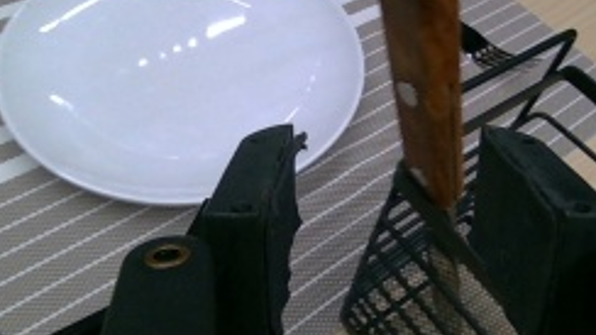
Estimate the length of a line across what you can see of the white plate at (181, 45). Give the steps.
Actual size ~ 19.7 cm
Edges: (6, 124), (346, 16)
Apparent size = sqrt((346 - 6)**2 + (124 - 16)**2) = 357 px
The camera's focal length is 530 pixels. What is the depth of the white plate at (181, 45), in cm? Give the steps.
Depth = focal length * actual size / apparent size = 530 * 19.7 / 357 = 29.2 cm
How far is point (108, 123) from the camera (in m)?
0.28
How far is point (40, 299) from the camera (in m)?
0.23
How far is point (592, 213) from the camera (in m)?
0.07
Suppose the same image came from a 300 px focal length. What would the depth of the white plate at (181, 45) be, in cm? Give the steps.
Depth = focal length * actual size / apparent size = 300 * 19.7 / 357 = 16.6 cm
